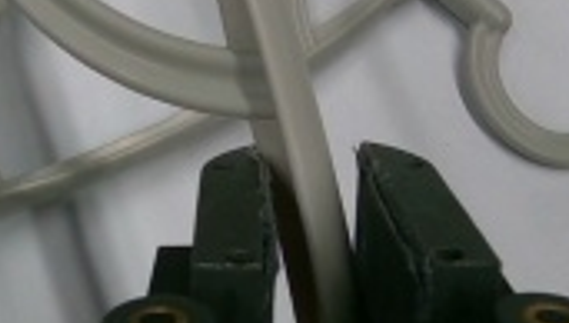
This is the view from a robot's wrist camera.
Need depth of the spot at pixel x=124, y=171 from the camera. ~206 millimeters
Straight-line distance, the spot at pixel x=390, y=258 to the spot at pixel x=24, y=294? ~137 millimeters
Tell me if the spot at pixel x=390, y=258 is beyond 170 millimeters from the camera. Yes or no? no
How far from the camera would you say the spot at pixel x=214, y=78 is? ~90 millimeters
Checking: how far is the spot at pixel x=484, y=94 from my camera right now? ~236 millimeters
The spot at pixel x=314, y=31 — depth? ~230 millimeters
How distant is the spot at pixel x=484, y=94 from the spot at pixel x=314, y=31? ~58 millimeters
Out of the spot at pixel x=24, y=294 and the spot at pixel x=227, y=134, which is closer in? the spot at pixel x=24, y=294
